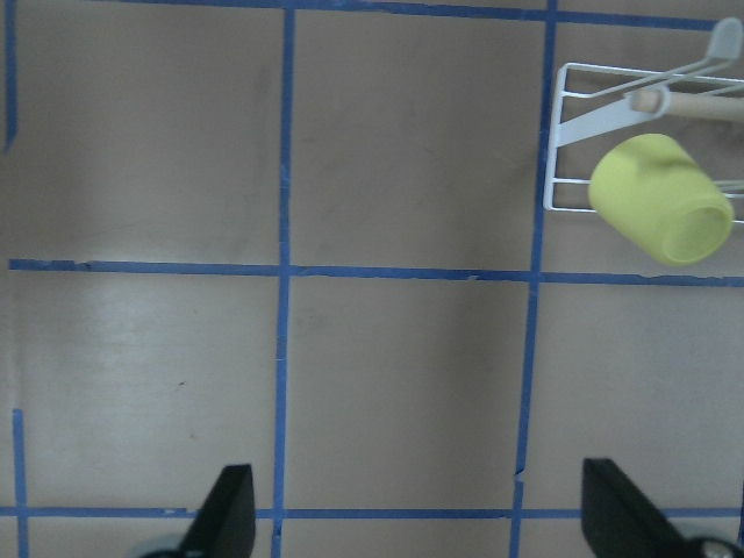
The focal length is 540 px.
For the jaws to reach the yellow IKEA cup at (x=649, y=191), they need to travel 7 inches to the right, 4 inches up and 9 inches forward.
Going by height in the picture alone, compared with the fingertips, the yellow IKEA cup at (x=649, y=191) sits higher.
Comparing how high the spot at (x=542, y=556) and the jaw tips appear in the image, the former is lower.
